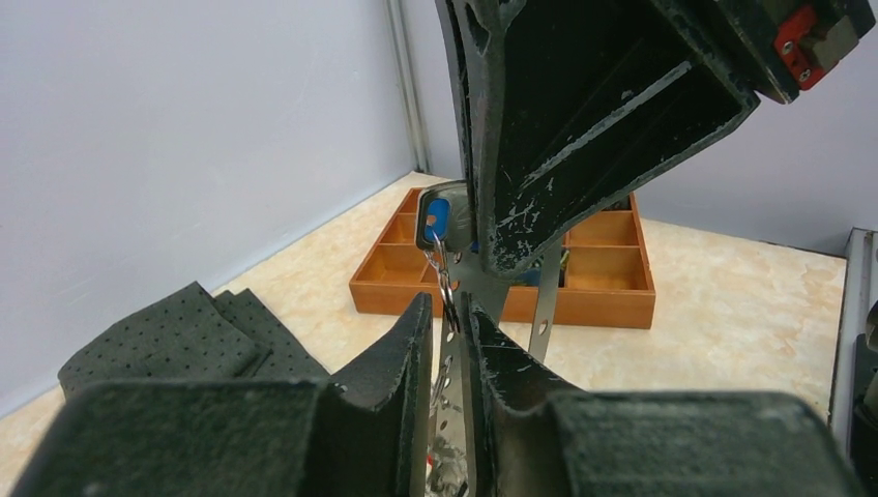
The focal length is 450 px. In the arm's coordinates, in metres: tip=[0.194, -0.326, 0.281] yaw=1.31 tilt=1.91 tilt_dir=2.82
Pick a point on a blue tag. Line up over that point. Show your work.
Blue tag: pixel (437, 209)
Where the gripper would land: (446, 306)
Error right in the picture ≈ 0.003 m
Error up in the picture ≈ -0.002 m
Picture right, in the arm's axes = (cos(yaw), sin(yaw)) = (cos(1.31), sin(1.31)) = (0.258, 0.966)
Picture up, in the arm's axes = (-sin(yaw), cos(yaw)) = (-0.966, 0.258)
Move = error right × picture right + error up × picture up = 0.003 × (0.258, 0.966) + (-0.002) × (-0.966, 0.258) = (0.003, 0.002) m
Goal = tip + move = (0.194, -0.326) + (0.003, 0.002) = (0.197, -0.324) m
Distance to move = √(0.003² + 0.002²) = 0.004 m
Lined up before moving (within 0.02 m)? 0.004 < 0.02, so yes
